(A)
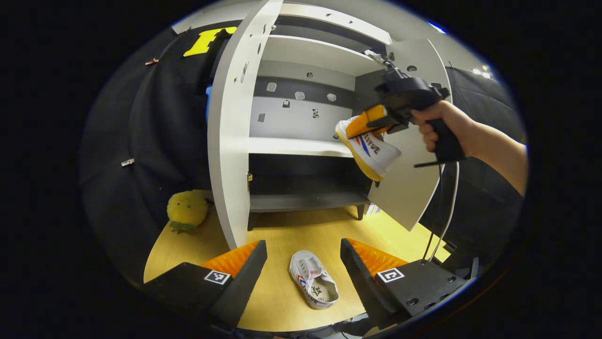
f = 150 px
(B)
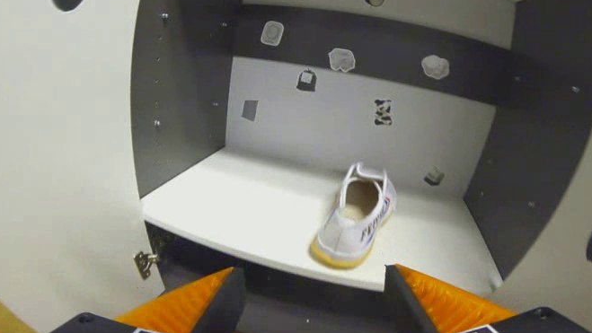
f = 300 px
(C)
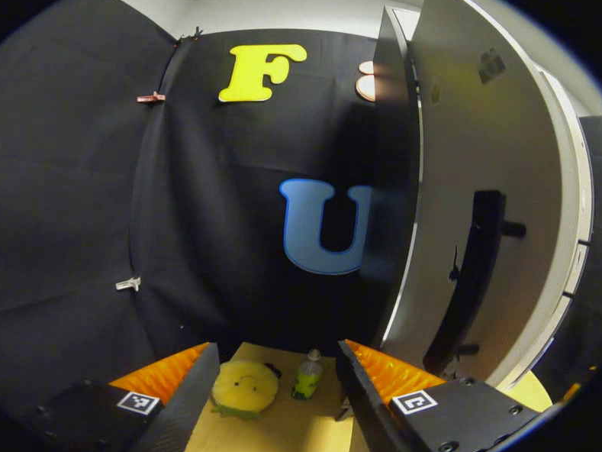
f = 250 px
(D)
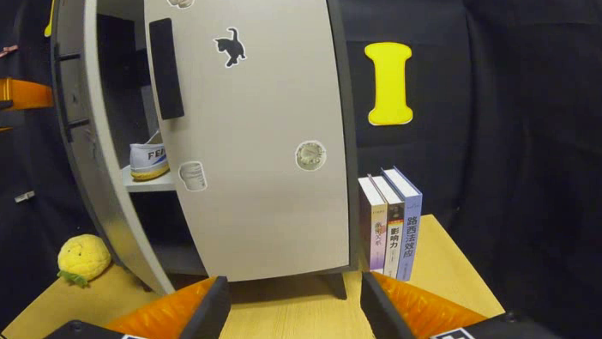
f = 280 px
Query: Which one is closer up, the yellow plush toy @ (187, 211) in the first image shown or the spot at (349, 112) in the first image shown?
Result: The yellow plush toy @ (187, 211) in the first image shown.
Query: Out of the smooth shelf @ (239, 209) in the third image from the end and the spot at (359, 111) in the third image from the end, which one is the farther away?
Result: The spot at (359, 111) in the third image from the end.
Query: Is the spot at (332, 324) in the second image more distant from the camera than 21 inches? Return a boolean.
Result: False
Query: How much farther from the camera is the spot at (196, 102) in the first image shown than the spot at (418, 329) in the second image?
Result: 18.0 inches.
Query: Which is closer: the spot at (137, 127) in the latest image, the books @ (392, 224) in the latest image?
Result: The books @ (392, 224) in the latest image.
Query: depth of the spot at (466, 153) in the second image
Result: 17.5 inches.
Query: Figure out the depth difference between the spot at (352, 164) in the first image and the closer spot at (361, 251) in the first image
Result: 22.0 inches.
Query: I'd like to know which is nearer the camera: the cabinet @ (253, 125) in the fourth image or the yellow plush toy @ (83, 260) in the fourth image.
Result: The cabinet.
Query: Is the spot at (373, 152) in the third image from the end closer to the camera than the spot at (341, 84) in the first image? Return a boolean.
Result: True
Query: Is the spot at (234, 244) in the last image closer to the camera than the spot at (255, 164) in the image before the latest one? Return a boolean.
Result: True
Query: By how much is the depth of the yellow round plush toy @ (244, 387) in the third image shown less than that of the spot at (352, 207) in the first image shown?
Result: 10.4 inches.
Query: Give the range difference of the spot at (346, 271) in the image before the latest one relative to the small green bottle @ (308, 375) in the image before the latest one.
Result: 9.1 inches.
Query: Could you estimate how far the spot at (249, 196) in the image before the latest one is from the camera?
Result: 28.1 inches.
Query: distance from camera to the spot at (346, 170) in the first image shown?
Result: 28.0 inches.
